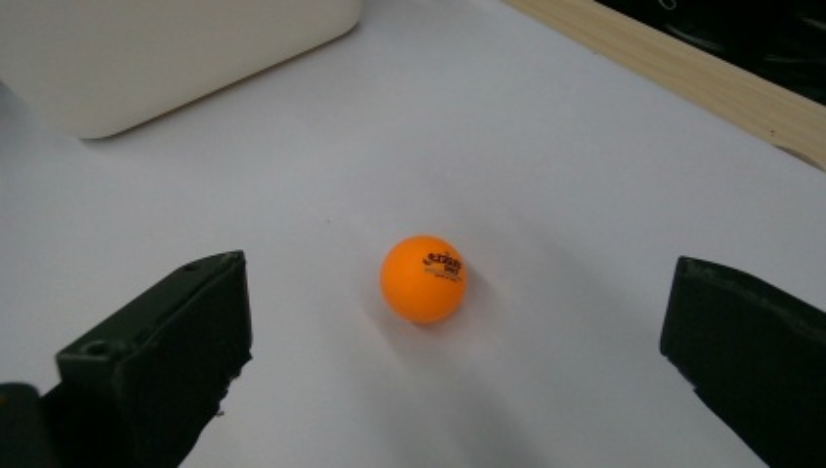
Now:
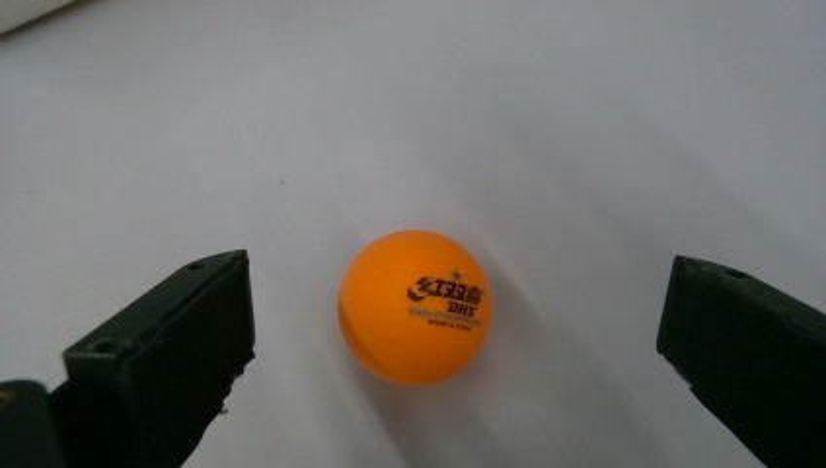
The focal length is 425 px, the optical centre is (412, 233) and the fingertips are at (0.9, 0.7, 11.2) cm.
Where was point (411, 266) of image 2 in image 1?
[423, 249]
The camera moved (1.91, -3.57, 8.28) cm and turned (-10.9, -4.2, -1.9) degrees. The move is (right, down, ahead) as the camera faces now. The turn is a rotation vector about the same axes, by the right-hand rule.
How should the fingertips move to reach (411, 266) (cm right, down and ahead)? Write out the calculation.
Match in image 1: (423, 249)
Lens distortion: small
Without the rotation = (423, 249) rotated by (10.9, 4.2, 1.9) degrees = (455, 168)
Disparity in y = 168 - 266 = -98 px
Pixels from centre = 168 - 233 = -65 px
Depth = (focal length × move down - pixels from centre × move ahead) / disparity = (425 × (-3.57) - (-65) × 8.28) / (-98) = (-1517.25 - (-538.2)) / (-98) = -979.05 / (-98) = 10.0 cm
Right of the camera = (x - centre x) × depth / focal length = (411 - 412) × 10.0 / 425 = 0.0 cm
Down from the camera = (y - centre y) × depth / focal length = (266 - 233) × 10.0 / 425 = 0.8 cm
Offset = (right, down, depth) - fingertips = (0.0, 0.8, 10.0) - (0.9, 0.7, 11.2) = (-0.9, 0.1, -1.2) cm
Is that point where the fingertips would close? yes
